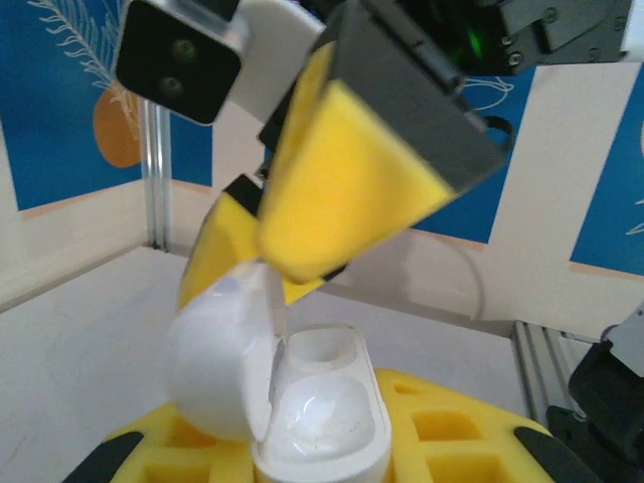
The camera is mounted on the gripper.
Comparing how far the white charging case located at (324, 408) and the spot at pixel (26, 115) are from the camera, the farther is the spot at pixel (26, 115).
From where the picture was taken, the spot at pixel (624, 430) is about 31.7cm away.
Looking at the spot at pixel (225, 63) and the spot at pixel (94, 332), what sits nearer the lens is the spot at pixel (225, 63).
